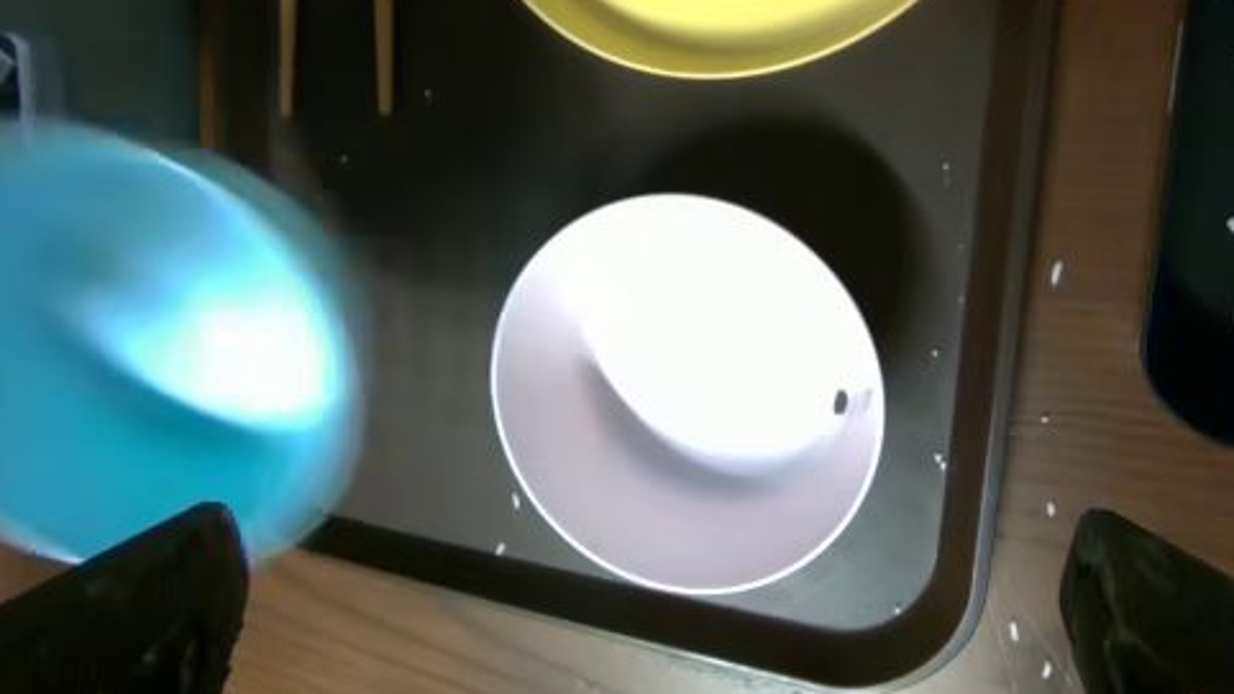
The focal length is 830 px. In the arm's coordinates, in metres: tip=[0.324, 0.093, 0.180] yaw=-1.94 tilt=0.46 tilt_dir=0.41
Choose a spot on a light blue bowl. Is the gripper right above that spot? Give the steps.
Light blue bowl: pixel (124, 321)
Where the gripper would land: (834, 327)
Gap right in the picture ≈ -0.195 m
Gap up in the picture ≈ 0.006 m
Picture right, in the arm's axes = (cos(yaw), sin(yaw)) = (cos(-1.94), sin(-1.94)) = (-0.361, -0.933)
Picture up, in the arm's axes = (-sin(yaw), cos(yaw)) = (0.933, -0.361)
Move = gap right × picture right + gap up × picture up = -0.195 × (-0.361, -0.933) + 0.006 × (0.933, -0.361) = (0.076, 0.180) m
New position = tip + move = (0.324, 0.093) + (0.076, 0.180) = (0.400, 0.273) m
Length of the move = √(0.076² + 0.180²) = 0.195 m
Lined up (within 0.02 m)? 0.195 ≥ 0.02, so no
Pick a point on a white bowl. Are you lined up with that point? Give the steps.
White bowl: pixel (687, 380)
Where the gripper would land: (834, 327)
Gap right in the picture ≈ -0.050 m
Gap up in the picture ≈ -0.021 m
Picture right, in the arm's axes = (cos(yaw), sin(yaw)) = (cos(-1.94), sin(-1.94)) = (-0.361, -0.933)
Picture up, in the arm's axes = (-sin(yaw), cos(yaw)) = (0.933, -0.361)
Move = gap right × picture right + gap up × picture up = -0.050 × (-0.361, -0.933) + (-0.021) × (0.933, -0.361) = (-0.002, 0.054) m
New position = tip + move = (0.324, 0.093) + (-0.002, 0.054) = (0.322, 0.147) m
Length of the move = √((-0.002)² + 0.054²) = 0.054 m
Lined up (within 0.02 m)? 0.054 ≥ 0.02, so no
